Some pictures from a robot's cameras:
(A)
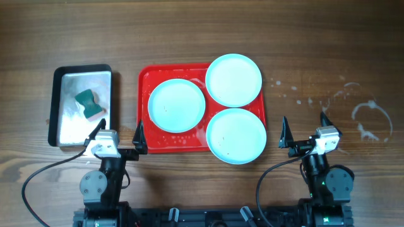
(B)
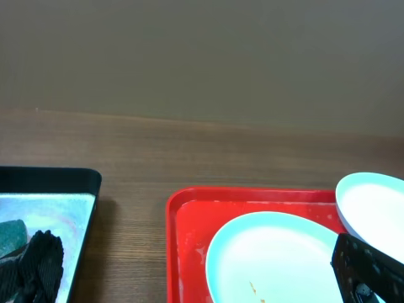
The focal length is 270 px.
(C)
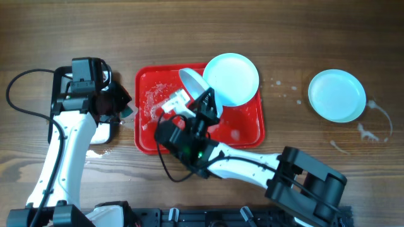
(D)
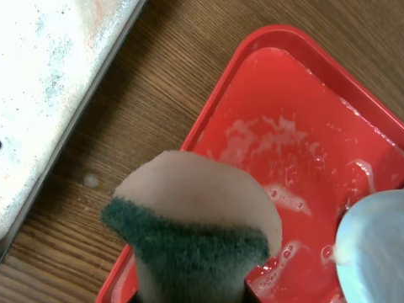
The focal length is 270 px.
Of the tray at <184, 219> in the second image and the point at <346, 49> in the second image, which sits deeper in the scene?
The point at <346, 49> in the second image
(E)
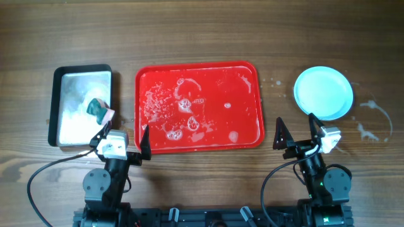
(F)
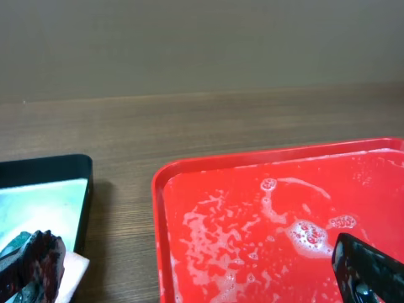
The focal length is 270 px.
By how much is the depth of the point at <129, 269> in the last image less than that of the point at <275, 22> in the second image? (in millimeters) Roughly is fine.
258 mm
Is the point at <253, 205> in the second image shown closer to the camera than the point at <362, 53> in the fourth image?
No
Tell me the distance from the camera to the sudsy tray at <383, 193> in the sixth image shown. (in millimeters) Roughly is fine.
347 mm
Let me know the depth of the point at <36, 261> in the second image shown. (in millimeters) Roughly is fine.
81 mm
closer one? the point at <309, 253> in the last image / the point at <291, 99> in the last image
The point at <309, 253> in the last image
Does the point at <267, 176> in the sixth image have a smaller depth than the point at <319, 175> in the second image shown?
Yes
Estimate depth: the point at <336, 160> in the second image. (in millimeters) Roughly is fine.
529 mm
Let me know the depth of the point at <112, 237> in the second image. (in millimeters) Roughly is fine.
304 mm
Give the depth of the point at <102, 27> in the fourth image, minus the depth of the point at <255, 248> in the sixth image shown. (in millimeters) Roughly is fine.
-95 mm
